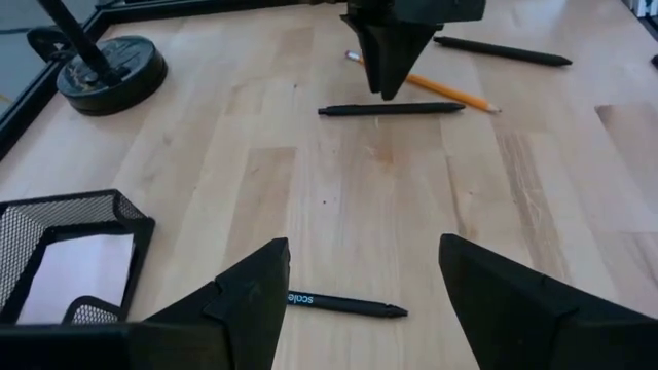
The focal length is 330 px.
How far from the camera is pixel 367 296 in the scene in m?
0.238

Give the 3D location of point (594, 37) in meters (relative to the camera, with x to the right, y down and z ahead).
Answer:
(0.290, -0.167, 0.363)

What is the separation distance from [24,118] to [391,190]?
1.493 ft

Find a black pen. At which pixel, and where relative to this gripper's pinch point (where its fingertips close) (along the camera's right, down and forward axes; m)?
[344, 304], offset (-0.001, 0.062, 0.122)

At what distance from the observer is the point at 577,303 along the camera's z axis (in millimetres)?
61

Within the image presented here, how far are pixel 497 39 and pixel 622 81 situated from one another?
13.0cm

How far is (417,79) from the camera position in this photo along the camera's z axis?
1.170ft

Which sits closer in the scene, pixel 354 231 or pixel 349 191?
pixel 354 231

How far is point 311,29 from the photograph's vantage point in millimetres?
448

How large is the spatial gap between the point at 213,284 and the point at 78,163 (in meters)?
0.383

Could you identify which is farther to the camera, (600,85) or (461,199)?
(600,85)

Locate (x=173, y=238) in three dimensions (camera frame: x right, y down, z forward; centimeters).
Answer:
(-13.8, 4.4, 28.8)

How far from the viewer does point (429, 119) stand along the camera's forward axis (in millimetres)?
327

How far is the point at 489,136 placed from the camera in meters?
0.305

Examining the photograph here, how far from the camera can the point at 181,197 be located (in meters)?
0.313

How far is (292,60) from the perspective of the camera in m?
0.414

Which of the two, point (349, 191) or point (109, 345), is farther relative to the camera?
point (349, 191)

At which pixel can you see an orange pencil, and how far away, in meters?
[422,83], 0.354 meters

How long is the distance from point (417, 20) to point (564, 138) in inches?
7.20
